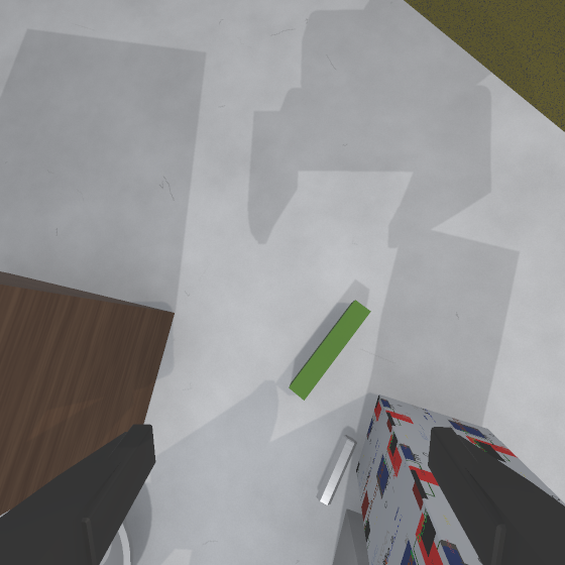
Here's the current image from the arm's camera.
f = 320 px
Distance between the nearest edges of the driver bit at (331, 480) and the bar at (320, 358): 3.2 cm
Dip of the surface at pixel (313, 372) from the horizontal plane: 0°
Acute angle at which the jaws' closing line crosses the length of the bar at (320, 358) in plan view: 52°
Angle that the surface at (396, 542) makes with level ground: 90°
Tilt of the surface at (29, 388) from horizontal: 90°
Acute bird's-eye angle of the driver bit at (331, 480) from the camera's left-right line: 64°
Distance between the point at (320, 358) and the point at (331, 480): 7.2 cm
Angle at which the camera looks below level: 79°
